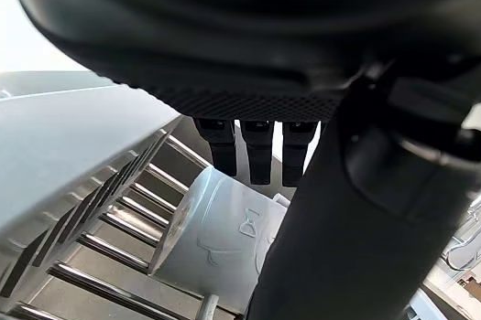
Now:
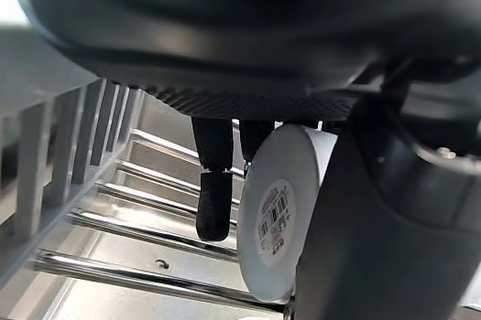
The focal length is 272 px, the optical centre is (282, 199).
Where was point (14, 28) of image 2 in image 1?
[145, 130]
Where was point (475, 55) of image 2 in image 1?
on the gripper
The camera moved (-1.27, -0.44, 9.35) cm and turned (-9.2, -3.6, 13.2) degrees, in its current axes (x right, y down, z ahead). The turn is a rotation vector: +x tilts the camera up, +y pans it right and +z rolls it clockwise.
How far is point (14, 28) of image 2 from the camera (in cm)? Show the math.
In image 1: (145, 130)
Lens distortion: too large to triangulate
Depth ≈ 6.9 cm
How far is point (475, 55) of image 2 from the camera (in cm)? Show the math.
In image 1: it moves with the camera, so can't triangulate
Depth ≈ 4.4 cm
